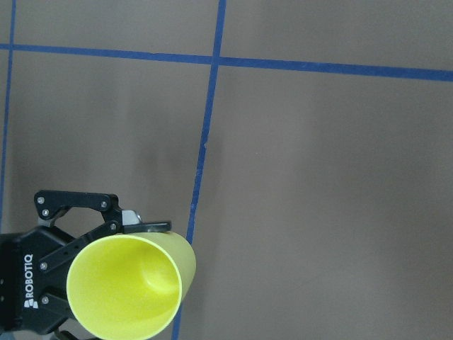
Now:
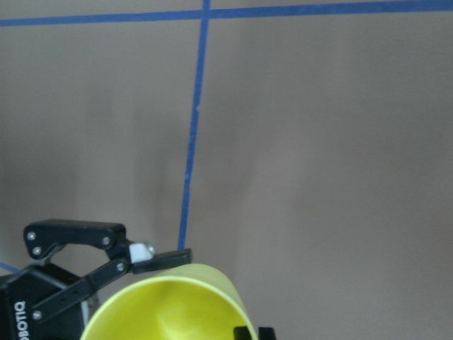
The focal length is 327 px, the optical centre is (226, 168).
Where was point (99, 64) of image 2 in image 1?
[114, 95]
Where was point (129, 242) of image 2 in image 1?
moved
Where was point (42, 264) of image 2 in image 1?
moved
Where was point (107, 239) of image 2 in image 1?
moved
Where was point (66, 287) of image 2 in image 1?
moved
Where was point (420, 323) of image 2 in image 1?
out of view
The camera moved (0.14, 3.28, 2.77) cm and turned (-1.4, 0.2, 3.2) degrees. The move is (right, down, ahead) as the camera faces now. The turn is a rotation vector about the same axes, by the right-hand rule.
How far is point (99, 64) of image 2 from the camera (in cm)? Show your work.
In image 1: (114, 95)
Lens distortion: small
Without the rotation = (114, 95) rotated by (1.4, -0.2, -3.2) degrees = (108, 93)
Disparity in y = 93 - 64 = 29 px
Pixels from centre = 93 - 168 = -75 px
Depth = (focal length * move down - pixels from centre * move ahead) / disparity = (327 * 3.28 - (-75) * 2.77) / 29 = (1072.56 - (-207.75)) / 29 = 1280.31 / 29 = 44.1 cm
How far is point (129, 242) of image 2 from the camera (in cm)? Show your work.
In image 1: it moved, so can't triangulate
Estimated depth ~ 23.5 cm
